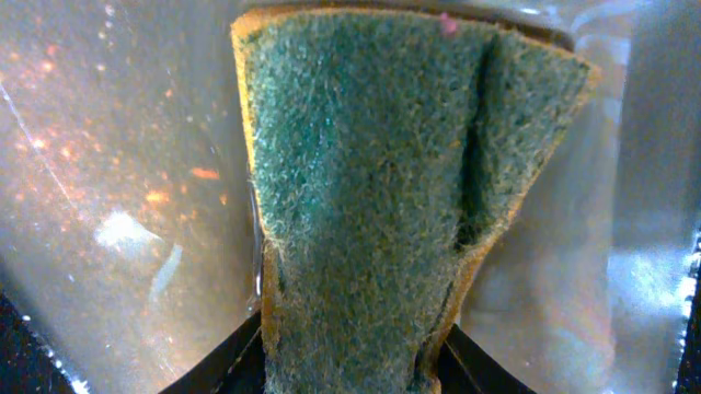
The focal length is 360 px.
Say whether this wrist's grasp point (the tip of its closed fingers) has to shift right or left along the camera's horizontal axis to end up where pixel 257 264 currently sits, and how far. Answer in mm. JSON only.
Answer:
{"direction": "left", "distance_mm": 22}

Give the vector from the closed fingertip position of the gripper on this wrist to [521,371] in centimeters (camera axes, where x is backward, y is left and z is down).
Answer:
(-0.3, -4.9, 1.4)

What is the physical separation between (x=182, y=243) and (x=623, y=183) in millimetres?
101

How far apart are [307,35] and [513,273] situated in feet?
0.23

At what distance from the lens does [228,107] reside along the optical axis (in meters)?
0.07

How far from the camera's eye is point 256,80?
0.198 feet

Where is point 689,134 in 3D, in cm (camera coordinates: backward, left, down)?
(-6.8, -6.6, -1.2)

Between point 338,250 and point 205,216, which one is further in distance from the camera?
point 205,216

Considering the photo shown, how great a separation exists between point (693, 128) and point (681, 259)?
3.2 centimetres

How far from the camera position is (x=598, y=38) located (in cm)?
6.5

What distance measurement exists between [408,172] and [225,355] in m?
0.05

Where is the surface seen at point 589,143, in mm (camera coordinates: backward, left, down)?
(-72, -50, -11)

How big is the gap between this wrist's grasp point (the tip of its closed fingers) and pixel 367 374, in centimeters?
2.5

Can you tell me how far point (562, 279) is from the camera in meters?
0.09

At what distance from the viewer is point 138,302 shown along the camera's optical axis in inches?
3.80

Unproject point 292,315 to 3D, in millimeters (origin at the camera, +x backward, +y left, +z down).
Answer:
(-70, 11, 24)

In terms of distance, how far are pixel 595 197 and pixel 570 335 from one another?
0.131 ft

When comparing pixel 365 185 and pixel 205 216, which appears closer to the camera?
pixel 365 185

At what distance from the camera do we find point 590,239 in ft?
0.26

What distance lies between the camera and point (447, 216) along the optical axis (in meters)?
0.06

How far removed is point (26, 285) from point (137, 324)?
3.1cm

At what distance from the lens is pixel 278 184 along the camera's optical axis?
0.06 metres

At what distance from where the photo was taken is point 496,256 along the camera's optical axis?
85 mm
